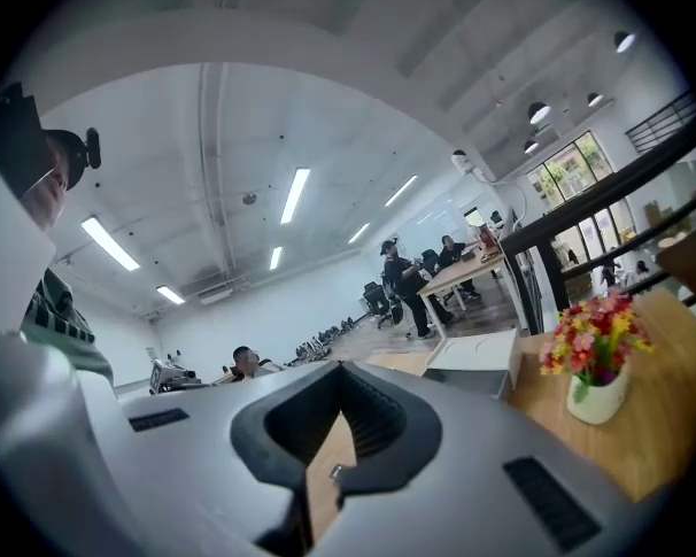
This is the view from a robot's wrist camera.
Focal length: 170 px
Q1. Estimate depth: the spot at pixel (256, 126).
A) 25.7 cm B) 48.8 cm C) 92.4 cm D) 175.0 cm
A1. D

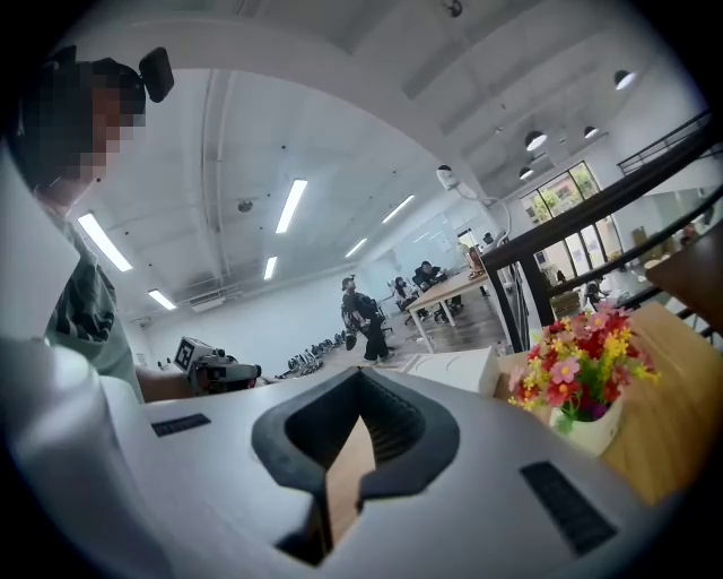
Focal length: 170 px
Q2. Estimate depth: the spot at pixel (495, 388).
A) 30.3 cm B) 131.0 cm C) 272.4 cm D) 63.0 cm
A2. A

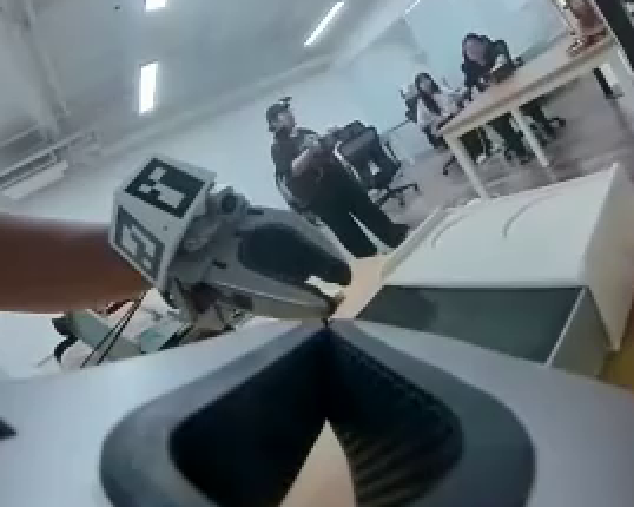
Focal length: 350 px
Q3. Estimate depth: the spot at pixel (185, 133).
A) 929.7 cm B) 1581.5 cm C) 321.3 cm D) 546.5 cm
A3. D

